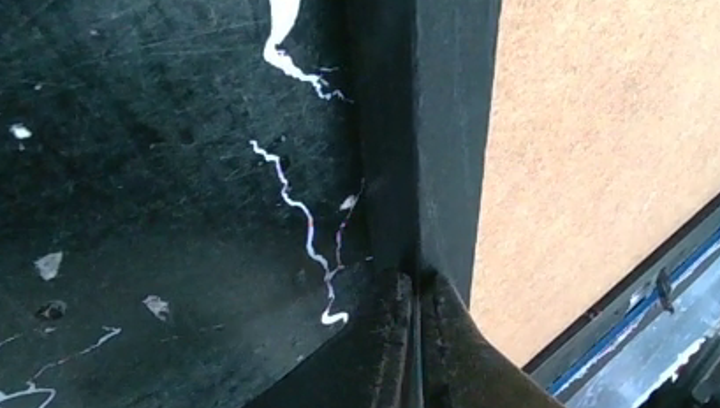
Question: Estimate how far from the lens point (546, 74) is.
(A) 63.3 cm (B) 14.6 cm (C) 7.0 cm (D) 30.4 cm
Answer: B

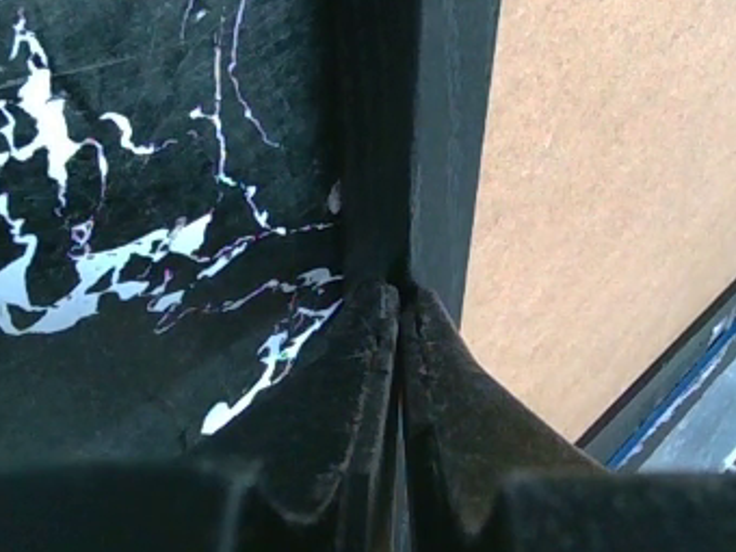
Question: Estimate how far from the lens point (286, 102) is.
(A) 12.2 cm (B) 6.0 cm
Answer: A

